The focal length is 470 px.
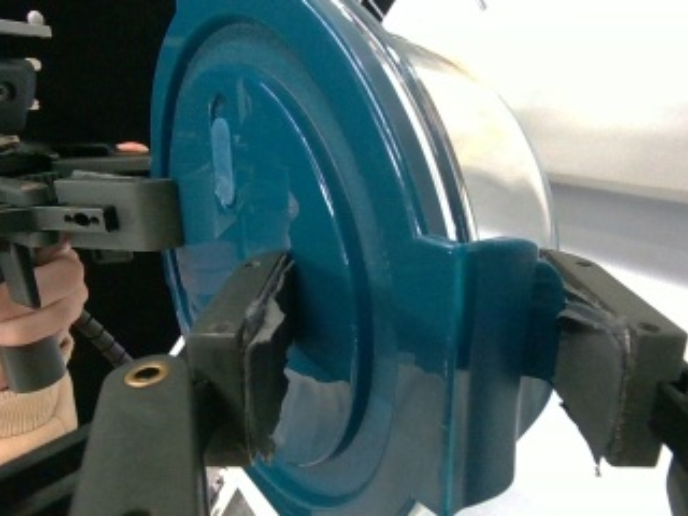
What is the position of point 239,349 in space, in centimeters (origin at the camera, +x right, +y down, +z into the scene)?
(-1.5, 1.3, 6.7)

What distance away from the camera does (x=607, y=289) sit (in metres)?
0.077

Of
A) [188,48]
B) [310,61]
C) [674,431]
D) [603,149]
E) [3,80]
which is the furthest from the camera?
[603,149]

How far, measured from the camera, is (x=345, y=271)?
0.085 m

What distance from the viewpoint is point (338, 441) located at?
98mm

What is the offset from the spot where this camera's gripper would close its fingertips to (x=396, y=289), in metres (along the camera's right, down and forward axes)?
(-0.007, -0.001, -0.035)

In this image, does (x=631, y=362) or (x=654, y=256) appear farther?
(x=654, y=256)

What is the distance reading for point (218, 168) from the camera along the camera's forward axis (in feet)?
0.432

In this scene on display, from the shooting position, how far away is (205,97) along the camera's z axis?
131mm

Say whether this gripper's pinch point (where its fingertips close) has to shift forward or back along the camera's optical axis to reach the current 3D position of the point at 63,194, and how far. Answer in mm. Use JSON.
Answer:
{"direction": "forward", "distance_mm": 51}

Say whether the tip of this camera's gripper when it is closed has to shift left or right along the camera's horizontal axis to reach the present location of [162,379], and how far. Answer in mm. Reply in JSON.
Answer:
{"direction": "left", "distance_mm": 40}

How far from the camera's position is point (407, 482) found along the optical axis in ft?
0.273

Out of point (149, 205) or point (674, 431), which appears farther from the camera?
point (149, 205)

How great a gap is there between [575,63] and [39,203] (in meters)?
0.313

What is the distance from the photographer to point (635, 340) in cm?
6.3

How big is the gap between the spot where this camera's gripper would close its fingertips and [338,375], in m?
0.030

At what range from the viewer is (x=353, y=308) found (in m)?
0.084

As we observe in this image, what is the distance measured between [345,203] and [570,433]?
20.2cm

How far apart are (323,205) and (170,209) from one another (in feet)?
0.329

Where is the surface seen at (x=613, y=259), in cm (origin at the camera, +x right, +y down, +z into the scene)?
(14.7, 0.1, 24.5)

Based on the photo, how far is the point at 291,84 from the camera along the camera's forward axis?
0.301 ft

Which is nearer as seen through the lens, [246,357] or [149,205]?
[246,357]

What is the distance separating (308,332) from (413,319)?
0.104ft

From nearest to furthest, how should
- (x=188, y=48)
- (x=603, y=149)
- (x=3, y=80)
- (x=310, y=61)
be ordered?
(x=310, y=61)
(x=188, y=48)
(x=3, y=80)
(x=603, y=149)

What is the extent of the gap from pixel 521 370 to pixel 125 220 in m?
0.134

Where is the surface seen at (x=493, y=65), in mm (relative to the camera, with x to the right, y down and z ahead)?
(117, -151, 359)

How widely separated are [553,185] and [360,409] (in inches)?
9.91
